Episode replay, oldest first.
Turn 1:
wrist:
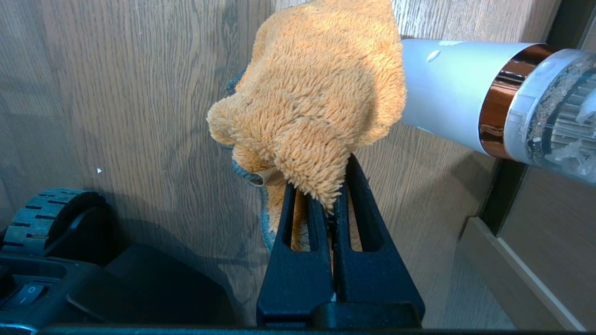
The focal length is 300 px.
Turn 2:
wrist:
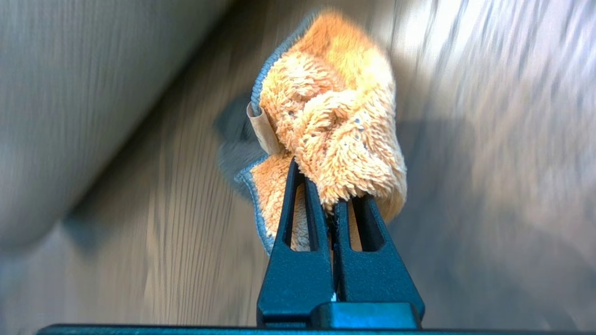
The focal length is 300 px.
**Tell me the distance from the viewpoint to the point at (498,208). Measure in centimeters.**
14.0 centimetres

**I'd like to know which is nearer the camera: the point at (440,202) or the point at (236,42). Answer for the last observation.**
The point at (440,202)

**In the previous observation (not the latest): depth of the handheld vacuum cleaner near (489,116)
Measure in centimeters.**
17.4 centimetres

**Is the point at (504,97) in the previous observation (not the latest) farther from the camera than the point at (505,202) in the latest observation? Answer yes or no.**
Yes

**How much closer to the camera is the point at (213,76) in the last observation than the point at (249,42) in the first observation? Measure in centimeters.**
13.7 centimetres

